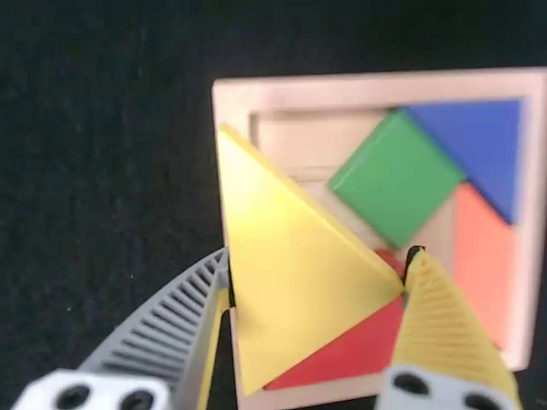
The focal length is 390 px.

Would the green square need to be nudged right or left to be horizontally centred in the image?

Left

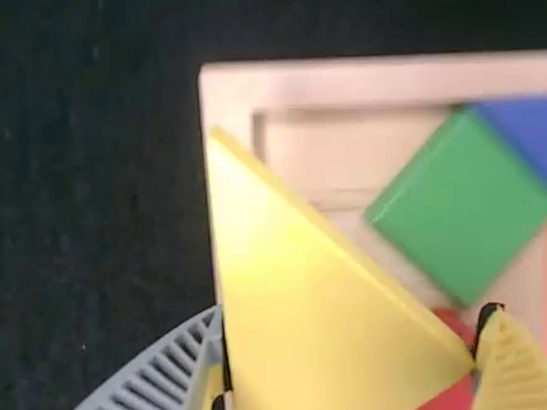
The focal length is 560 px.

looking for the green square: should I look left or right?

Right

